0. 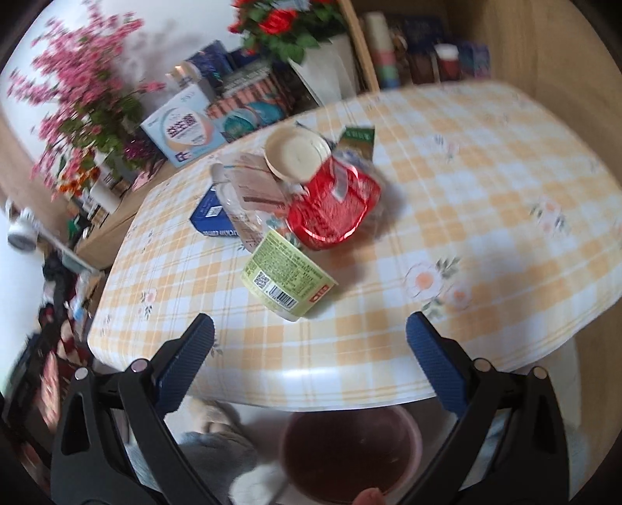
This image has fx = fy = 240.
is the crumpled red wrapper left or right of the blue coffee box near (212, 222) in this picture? Right.
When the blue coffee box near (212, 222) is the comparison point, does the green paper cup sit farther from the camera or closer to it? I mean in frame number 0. Closer.
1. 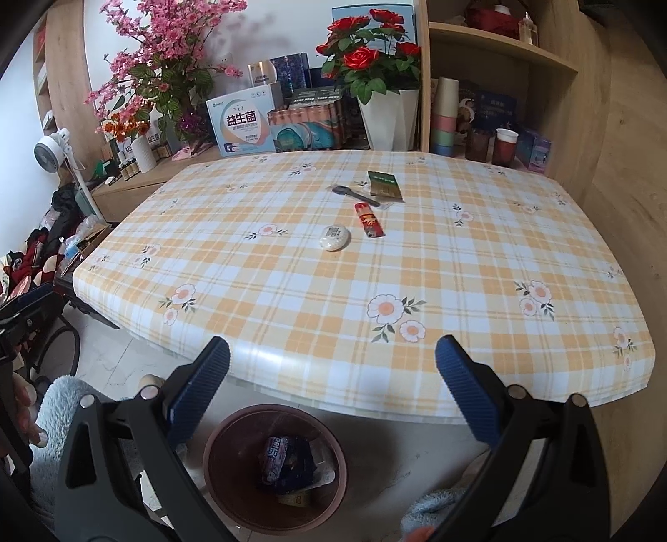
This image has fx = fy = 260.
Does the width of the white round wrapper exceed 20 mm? Yes.
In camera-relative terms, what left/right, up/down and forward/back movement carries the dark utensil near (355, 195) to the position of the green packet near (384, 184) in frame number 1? 53 mm to the right, 21 mm up and 2 mm back.
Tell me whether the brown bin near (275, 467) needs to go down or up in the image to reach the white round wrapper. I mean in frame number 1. Up.
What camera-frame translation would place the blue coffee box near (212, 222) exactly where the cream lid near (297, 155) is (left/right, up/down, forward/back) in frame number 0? 125 mm to the right, 89 mm up and 14 mm back.
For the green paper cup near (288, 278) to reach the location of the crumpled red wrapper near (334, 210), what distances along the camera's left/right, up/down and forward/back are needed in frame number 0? 43 mm to the right, 63 mm up and 53 mm forward.
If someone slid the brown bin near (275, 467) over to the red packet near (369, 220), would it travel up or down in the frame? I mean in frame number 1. Up.
